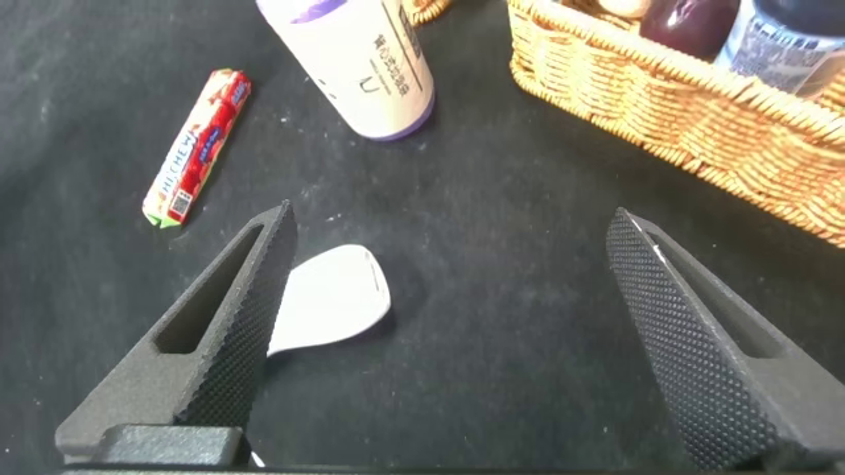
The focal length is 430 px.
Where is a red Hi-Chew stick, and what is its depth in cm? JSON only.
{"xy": [192, 156], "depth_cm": 31.4}
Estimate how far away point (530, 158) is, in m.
0.250
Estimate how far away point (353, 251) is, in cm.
23.8
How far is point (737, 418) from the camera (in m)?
0.072
